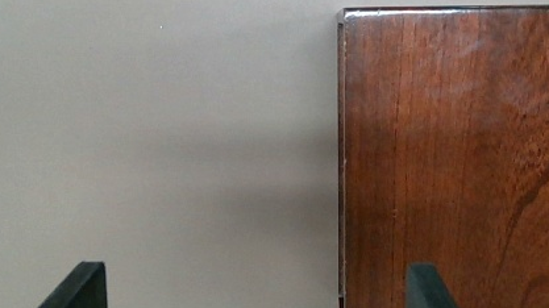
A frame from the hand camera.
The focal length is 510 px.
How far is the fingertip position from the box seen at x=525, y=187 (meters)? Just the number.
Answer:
0.278
